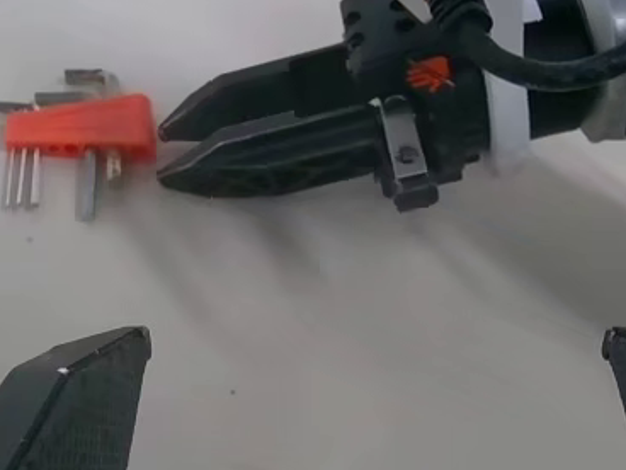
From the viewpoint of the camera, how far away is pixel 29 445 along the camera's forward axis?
0.064m

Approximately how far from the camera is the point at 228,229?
0.221m

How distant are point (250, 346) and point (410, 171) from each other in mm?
70

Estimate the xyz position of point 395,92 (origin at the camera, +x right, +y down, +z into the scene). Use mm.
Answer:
(24, -42, 202)

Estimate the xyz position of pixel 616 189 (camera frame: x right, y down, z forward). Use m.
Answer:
(0.127, -0.019, 0.279)

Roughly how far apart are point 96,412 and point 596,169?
259 mm

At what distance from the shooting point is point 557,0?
0.662 feet

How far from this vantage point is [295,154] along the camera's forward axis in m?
0.212

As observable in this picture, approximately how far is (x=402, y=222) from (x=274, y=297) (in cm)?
6.0

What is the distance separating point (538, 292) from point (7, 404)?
0.630 feet

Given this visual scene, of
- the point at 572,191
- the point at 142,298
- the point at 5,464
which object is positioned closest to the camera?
the point at 5,464

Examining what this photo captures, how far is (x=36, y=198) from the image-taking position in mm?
216

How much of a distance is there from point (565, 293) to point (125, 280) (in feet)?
0.481

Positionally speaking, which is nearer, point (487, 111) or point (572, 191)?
point (487, 111)

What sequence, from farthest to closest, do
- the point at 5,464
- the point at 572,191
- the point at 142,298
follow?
the point at 572,191
the point at 142,298
the point at 5,464

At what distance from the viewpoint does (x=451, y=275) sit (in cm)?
22.4

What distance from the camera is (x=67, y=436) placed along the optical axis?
2.79 inches

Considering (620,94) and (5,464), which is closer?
(5,464)

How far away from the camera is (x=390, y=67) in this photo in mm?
197

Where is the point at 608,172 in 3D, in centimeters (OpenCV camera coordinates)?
(12.6, -2.6, 28.7)

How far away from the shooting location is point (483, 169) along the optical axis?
0.888 ft

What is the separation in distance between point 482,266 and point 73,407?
179 millimetres

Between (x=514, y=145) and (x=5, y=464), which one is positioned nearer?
(x=5, y=464)
